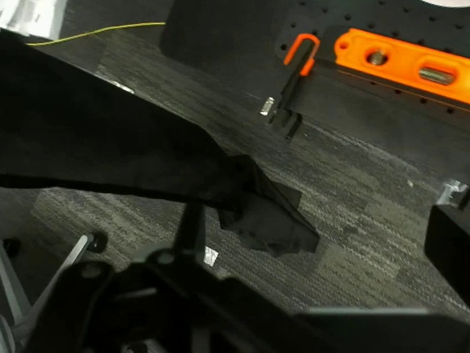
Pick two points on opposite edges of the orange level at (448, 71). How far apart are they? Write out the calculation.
True size: about 4.0 cm
Edges: (442, 96), (453, 55)
Size in the image = sqrt((453 - 442)^2 + (96 - 55)^2) = 42 px
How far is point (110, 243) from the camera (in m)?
1.45
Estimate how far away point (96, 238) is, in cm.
141.5
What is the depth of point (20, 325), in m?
1.31
